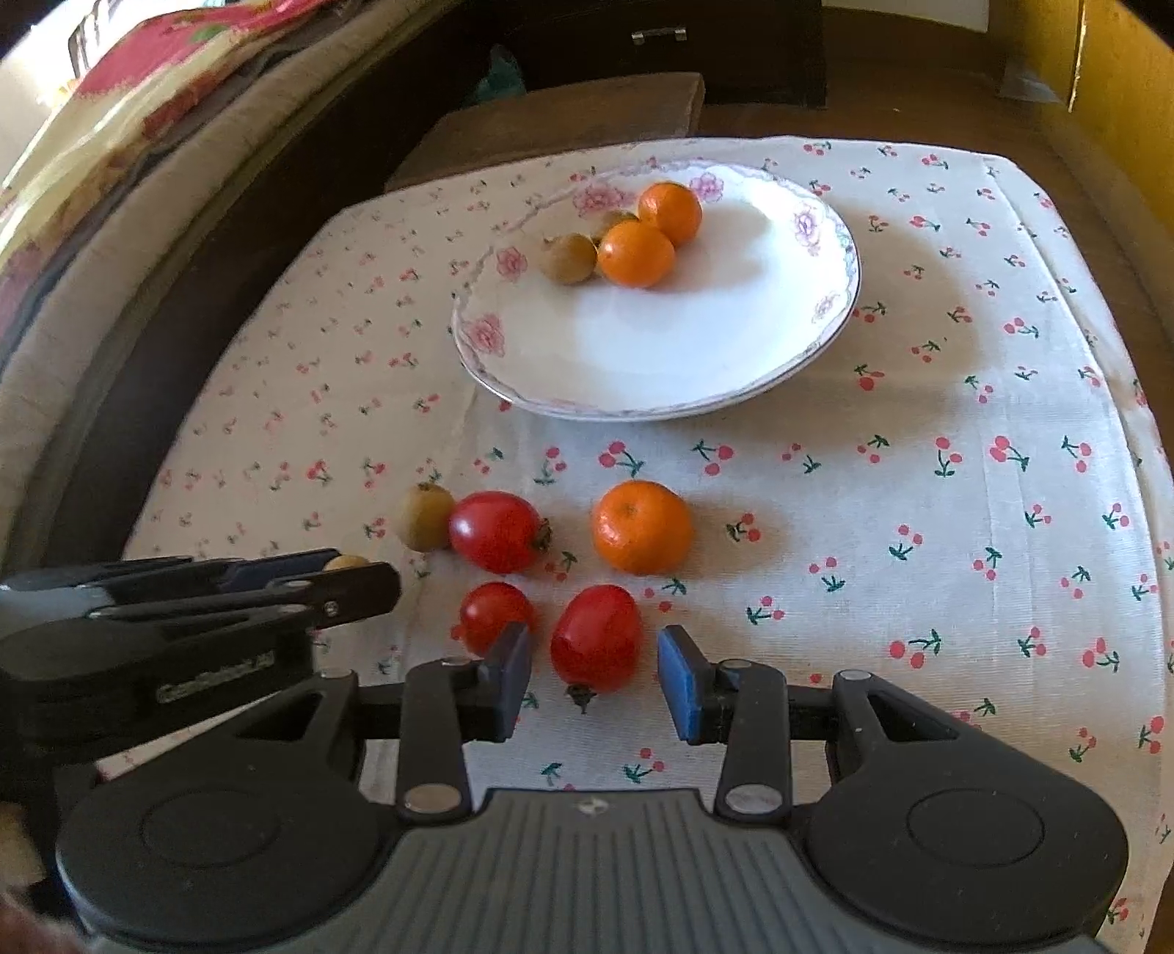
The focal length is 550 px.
If you stood in front of the camera looking at it, would the cherry-print cloth at <947, 511> be on your right?
[A] yes [B] no
=> B
Which border of the image, left or right, is nearer to the cherry-print cloth at <947, 511>?
[A] left [B] right
=> B
